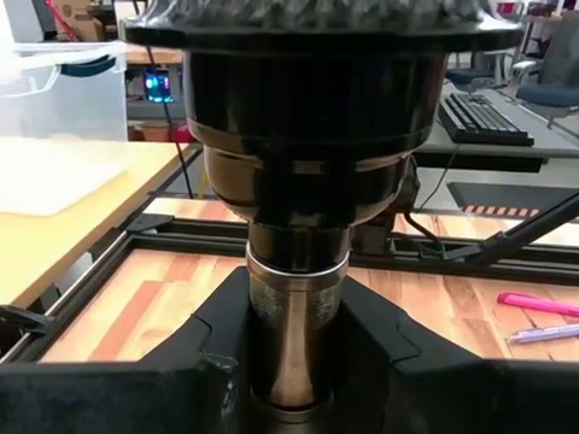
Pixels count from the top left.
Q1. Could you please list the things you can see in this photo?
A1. In view are a glossy black object with a metallic section, dark gripper fingers, a wooden tabletop, a black frame, two pens or markers, a keyboard, a clear plastic tub and some office chairs.

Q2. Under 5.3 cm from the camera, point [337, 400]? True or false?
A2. false

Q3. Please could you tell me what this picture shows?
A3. It shows a close view of a glossy black object with a metallic section between dark gripper fingers, with a wooden table and a cluttered workspace behind it.

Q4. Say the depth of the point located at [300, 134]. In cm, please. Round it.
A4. approx. 6 cm

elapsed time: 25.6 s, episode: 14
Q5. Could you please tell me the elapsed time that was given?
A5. The elapsed time given is 25.6 s.

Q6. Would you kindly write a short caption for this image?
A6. A gripper holds a shiny black and metallic object above a wooden work table in a busy workspace.

